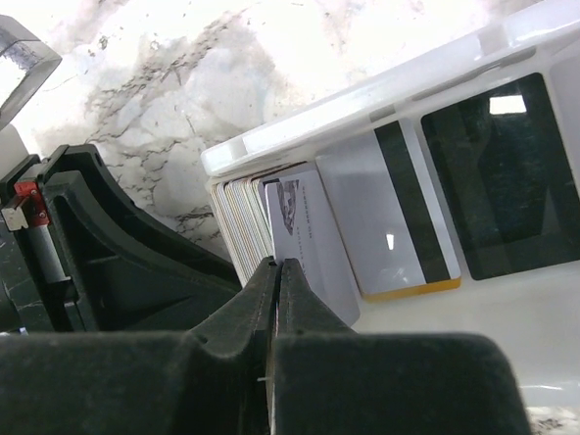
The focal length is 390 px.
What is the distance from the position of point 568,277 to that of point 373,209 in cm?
10.0

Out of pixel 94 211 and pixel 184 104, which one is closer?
pixel 94 211

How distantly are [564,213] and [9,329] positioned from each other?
26.0 cm

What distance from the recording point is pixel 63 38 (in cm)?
26.3

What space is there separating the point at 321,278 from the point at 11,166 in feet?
0.480

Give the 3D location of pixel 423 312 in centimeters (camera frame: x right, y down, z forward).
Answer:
(7.5, 5.3, 21.3)

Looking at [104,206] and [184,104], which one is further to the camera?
[184,104]

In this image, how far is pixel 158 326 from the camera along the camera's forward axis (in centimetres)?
19.2

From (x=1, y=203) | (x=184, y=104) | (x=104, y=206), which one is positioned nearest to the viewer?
(x=1, y=203)

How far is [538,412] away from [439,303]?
7.8cm

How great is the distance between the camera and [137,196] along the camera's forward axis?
0.885 feet

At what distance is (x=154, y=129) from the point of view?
25.2cm

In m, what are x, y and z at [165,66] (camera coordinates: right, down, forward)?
(-0.077, -0.094, 0.238)

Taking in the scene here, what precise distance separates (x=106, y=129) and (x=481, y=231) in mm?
246

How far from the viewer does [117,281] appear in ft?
0.579

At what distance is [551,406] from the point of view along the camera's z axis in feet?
0.649

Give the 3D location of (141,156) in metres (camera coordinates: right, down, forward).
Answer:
(-0.100, -0.041, 0.261)

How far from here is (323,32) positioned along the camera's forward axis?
0.198 m

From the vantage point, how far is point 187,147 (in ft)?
0.805

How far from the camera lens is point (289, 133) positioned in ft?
0.503

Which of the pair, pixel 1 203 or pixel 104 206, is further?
pixel 104 206

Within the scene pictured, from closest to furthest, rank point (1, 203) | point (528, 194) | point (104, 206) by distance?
point (1, 203)
point (528, 194)
point (104, 206)

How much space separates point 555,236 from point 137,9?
0.267 metres
